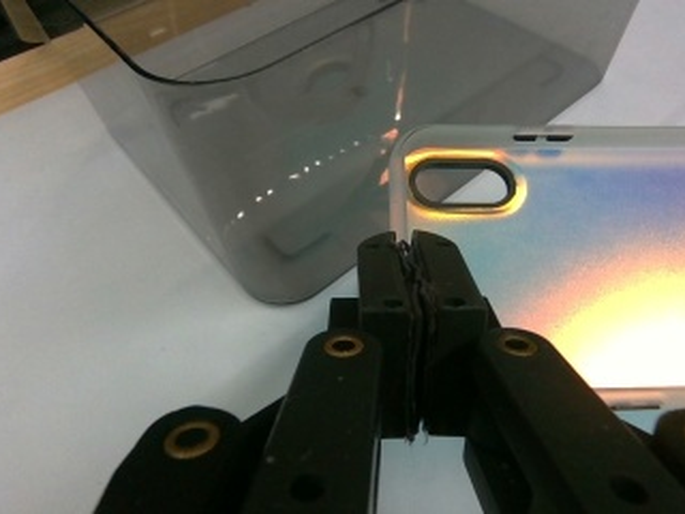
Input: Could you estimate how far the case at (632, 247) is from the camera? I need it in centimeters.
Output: 10.1 cm
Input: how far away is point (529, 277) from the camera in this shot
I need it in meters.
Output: 0.100 m
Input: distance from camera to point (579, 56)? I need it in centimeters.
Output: 20.1 cm
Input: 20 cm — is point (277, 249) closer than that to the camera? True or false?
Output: True
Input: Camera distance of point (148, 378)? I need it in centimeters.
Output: 16.6 cm
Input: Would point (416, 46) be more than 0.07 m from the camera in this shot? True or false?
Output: True
